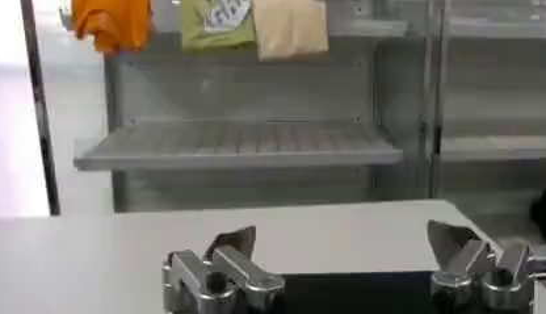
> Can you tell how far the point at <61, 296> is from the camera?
It's 49cm away.
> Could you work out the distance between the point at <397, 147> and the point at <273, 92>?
The distance is about 51cm.
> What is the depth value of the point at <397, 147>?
It's 129cm away.
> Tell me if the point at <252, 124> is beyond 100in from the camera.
no
